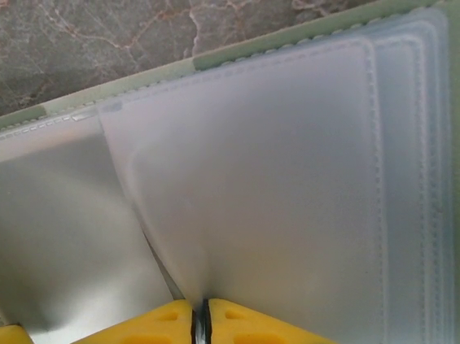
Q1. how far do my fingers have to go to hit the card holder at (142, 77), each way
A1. Left 0.015 meters, up 0.064 meters and forward 0.011 meters.

